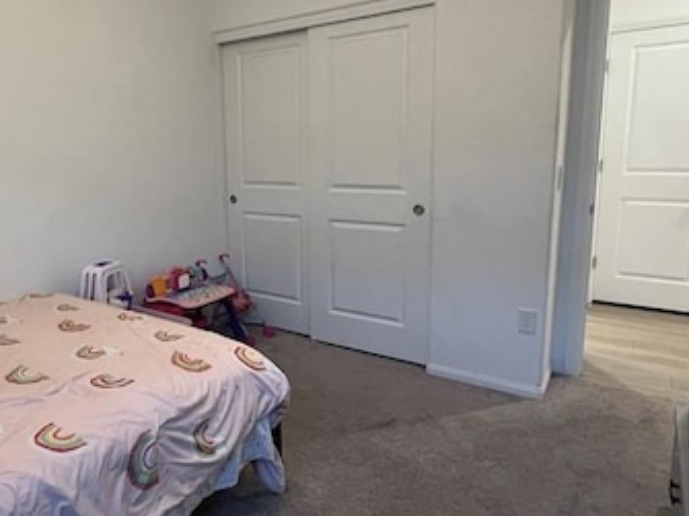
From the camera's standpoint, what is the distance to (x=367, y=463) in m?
2.27

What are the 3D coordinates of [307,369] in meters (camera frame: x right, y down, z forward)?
(-0.25, 0.62, 3.11)

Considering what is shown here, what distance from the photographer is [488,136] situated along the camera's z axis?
2799mm

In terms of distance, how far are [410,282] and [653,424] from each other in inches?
46.9

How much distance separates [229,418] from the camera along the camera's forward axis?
167 centimetres

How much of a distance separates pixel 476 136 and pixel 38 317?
2232mm

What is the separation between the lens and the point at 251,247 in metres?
3.65

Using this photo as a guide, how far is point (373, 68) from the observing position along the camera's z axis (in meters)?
3.02

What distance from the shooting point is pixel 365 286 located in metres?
3.31

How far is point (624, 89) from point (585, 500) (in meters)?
3.19

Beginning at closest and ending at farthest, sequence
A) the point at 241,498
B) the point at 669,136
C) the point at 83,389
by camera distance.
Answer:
the point at 83,389, the point at 241,498, the point at 669,136

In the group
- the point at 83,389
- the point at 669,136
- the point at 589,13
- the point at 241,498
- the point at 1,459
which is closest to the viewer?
the point at 1,459

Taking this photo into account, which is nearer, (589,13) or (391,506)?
(391,506)

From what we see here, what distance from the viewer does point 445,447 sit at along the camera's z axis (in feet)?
7.99

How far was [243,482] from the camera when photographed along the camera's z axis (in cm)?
207

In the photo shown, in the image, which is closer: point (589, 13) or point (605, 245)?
point (589, 13)

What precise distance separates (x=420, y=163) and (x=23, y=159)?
2.06 metres

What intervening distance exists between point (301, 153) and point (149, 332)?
173 centimetres

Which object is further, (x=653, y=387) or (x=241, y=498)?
(x=653, y=387)

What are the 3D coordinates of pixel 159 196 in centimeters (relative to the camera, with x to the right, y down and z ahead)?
(-117, -39, 314)

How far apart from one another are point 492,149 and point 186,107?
1826 mm

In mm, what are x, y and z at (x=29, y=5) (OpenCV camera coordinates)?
(-1524, -1235, 2239)

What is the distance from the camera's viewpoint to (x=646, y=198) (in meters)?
4.44
